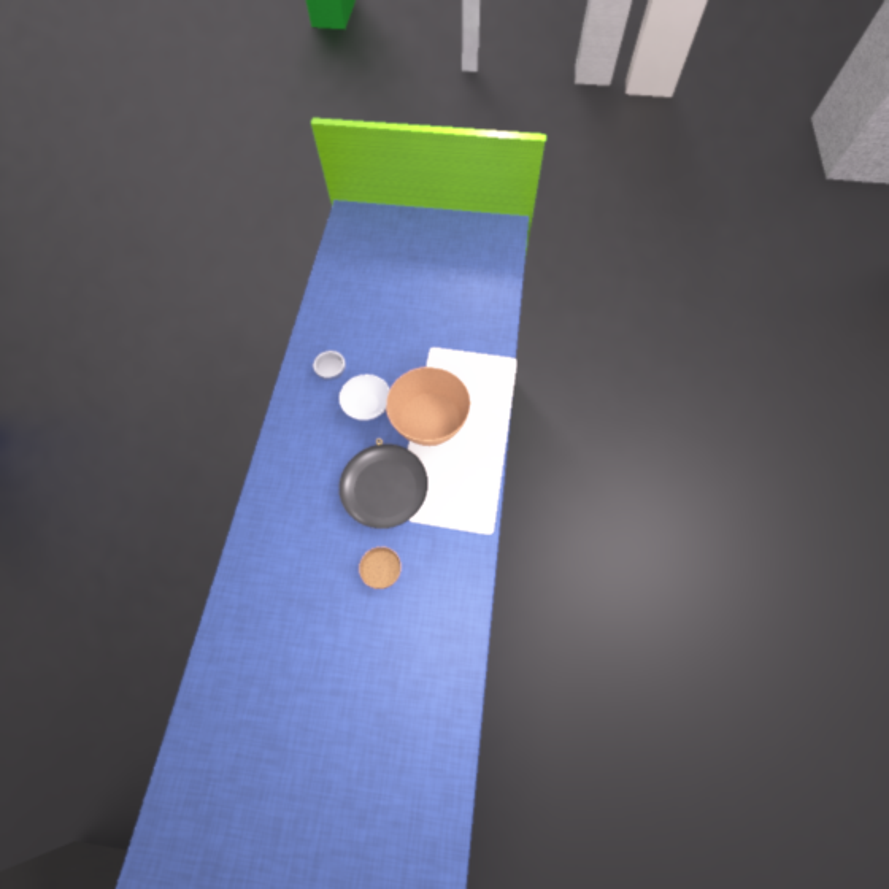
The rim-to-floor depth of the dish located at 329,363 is 1.8 cm.
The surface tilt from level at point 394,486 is 0 degrees.
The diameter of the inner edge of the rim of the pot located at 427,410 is 17.8 cm.
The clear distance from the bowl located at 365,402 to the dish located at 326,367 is 4.4 cm.
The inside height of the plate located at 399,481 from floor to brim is 2.2 cm.
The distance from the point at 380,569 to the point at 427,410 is 37.3 cm.
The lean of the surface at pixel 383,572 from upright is 90 degrees.
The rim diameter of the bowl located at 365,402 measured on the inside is 11.1 cm.
